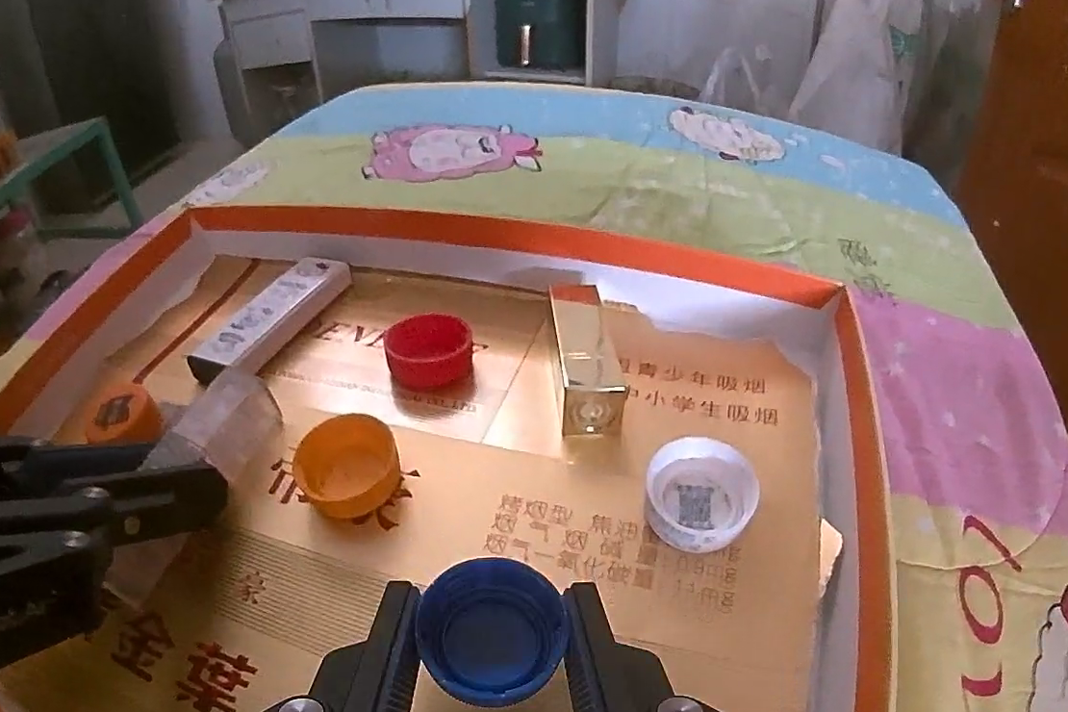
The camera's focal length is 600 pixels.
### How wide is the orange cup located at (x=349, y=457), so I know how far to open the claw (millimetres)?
30 millimetres

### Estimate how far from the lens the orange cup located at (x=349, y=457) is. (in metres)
0.169 metres

